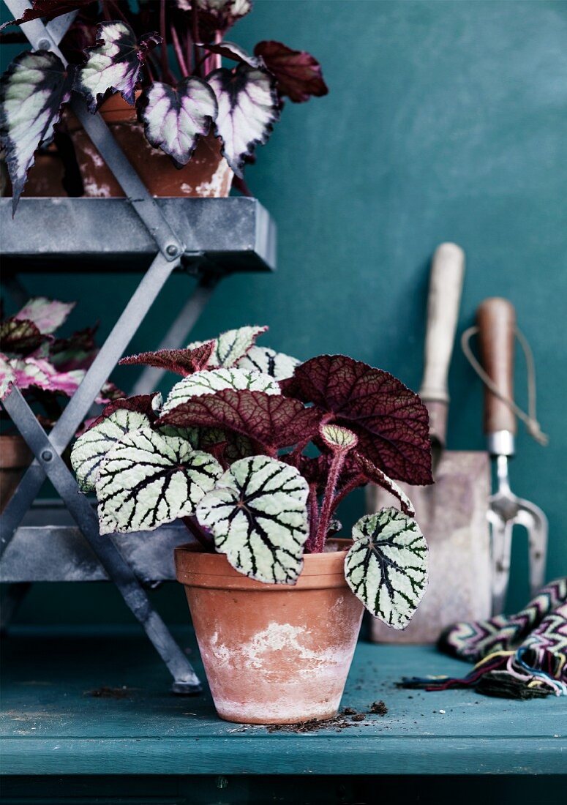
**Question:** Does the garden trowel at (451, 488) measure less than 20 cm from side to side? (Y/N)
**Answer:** Y

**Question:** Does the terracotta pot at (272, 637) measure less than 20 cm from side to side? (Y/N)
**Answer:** Y

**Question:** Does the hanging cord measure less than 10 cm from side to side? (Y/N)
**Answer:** Y

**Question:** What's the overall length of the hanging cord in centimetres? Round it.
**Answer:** 12 cm

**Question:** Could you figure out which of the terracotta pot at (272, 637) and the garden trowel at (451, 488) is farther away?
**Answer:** The garden trowel

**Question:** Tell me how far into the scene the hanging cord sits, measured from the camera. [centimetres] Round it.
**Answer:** 110 cm

